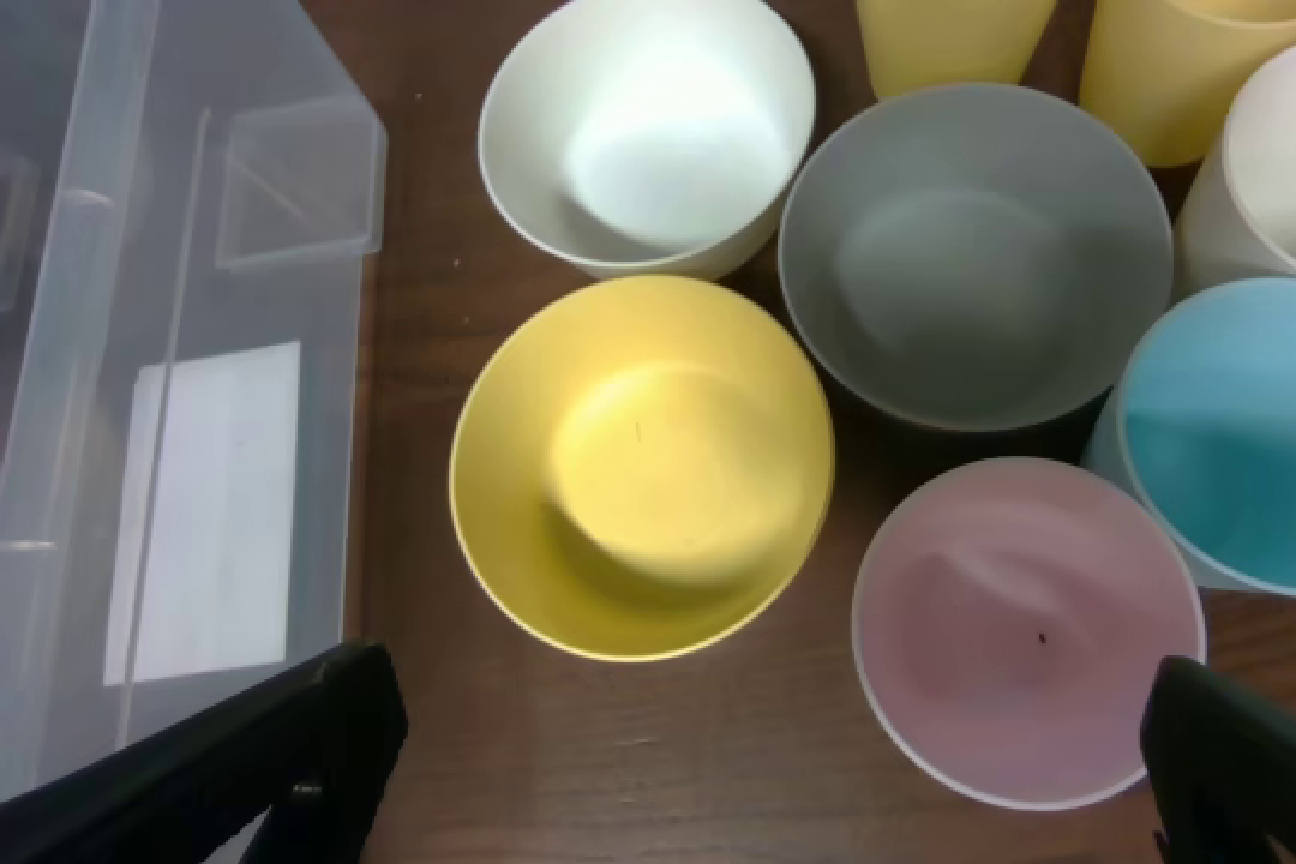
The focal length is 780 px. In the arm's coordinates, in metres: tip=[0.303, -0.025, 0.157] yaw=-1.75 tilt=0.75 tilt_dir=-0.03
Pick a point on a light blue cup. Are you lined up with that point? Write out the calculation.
Light blue cup: at (1287, 428)
Going straight down, the gripper lands at: (830, 691)
Error right in the picture ≈ 0.138 m
Error up in the picture ≈ 0.076 m
Picture right, in the arm's axes = (cos(yaw), sin(yaw)) = (cos(-1.75), sin(-1.75)) = (-0.178, -0.984)
Picture up, in the arm's axes = (-sin(yaw), cos(yaw)) = (0.984, -0.178)
Move = error right × picture right + error up × picture up = 0.138 × (-0.178, -0.984) + 0.076 × (0.984, -0.178) = (0.050, -0.149) m
Goal = tip + move = (0.303, -0.025) + (0.050, -0.149) = (0.353, -0.174) m
Length of the move = √(0.050² + (-0.149)²) = 0.157 m
Lined up (within 0.02 m)? 0.157 ≥ 0.02, so no
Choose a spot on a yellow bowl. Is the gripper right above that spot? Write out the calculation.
Yellow bowl: at (642, 466)
Going straight down, the gripper lands at: (830, 691)
Error right in the picture ≈ -0.065 m
Error up in the picture ≈ 0.075 m
Picture right, in the arm's axes = (cos(yaw), sin(yaw)) = (cos(-1.75), sin(-1.75)) = (-0.178, -0.984)
Picture up, in the arm's axes = (-sin(yaw), cos(yaw)) = (0.984, -0.178)
Move = error right × picture right + error up × picture up = -0.065 × (-0.178, -0.984) + 0.075 × (0.984, -0.178) = (0.085, 0.051) m
Goal = tip + move = (0.303, -0.025) + (0.085, 0.051) = (0.388, 0.026) m
Length of the move = √(0.085² + 0.051²) = 0.099 m
Lined up (within 0.02 m)? 0.099 ≥ 0.02, so no
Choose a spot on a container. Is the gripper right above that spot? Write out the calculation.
Container: at (243, 274)
Going straight down, the gripper lands at: (830, 691)
Error right in the picture ≈ -0.240 m
Error up in the picture ≈ 0.160 m
Picture right, in the arm's axes = (cos(yaw), sin(yaw)) = (cos(-1.75), sin(-1.75)) = (-0.178, -0.984)
Picture up, in the arm's axes = (-sin(yaw), cos(yaw)) = (0.984, -0.178)
Move = error right × picture right + error up × picture up = -0.240 × (-0.178, -0.984) + 0.160 × (0.984, -0.178) = (0.200, 0.208) m
Goal = tip + move = (0.303, -0.025) + (0.200, 0.208) = (0.503, 0.183) m
Length of the move = √(0.200² + 0.208²) = 0.289 m
Lined up (within 0.02 m)? 0.289 ≥ 0.02, so no
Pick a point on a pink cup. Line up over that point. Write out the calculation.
Pink cup: at (1026, 601)
Going straight down, the gripper lands at: (830, 691)
Error right in the picture ≈ 0.063 m
Error up in the picture ≈ 0.028 m
Picture right, in the arm's axes = (cos(yaw), sin(yaw)) = (cos(-1.75), sin(-1.75)) = (-0.178, -0.984)
Picture up, in the arm's axes = (-sin(yaw), cos(yaw)) = (0.984, -0.178)
Move = error right × picture right + error up × picture up = 0.063 × (-0.178, -0.984) + 0.028 × (0.984, -0.178) = (0.016, -0.067) m
Goal = tip + move = (0.303, -0.025) + (0.016, -0.067) = (0.319, -0.092) m
Length of the move = √(0.016² + (-0.067)²) = 0.069 m
Lined up before moving (within 0.02 m)? 0.069 ≥ 0.02, so no
